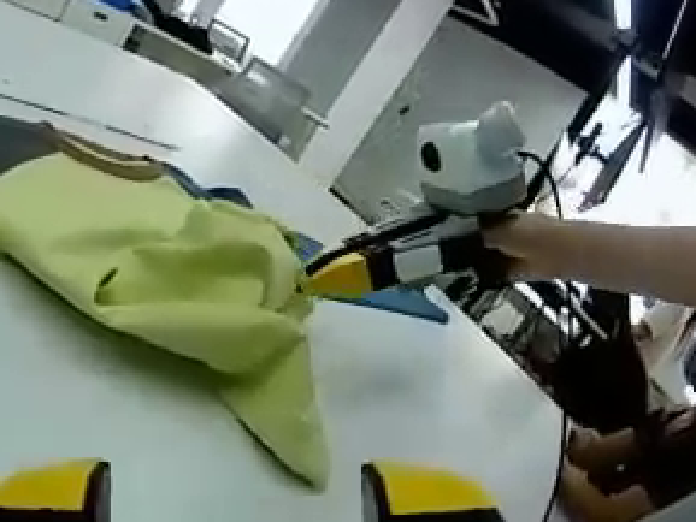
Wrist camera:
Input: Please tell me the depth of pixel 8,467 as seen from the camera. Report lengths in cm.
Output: Estimated at 13.3 centimeters.
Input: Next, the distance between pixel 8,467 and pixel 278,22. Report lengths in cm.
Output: Just about 571.1 centimeters.
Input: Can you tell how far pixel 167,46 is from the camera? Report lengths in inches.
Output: About 101.0 inches from the camera.
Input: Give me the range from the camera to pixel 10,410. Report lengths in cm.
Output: The camera is 15.3 centimeters from pixel 10,410.
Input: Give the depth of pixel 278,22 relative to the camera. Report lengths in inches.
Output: That's 202.2 inches.
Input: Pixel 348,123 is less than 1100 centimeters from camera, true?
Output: Yes
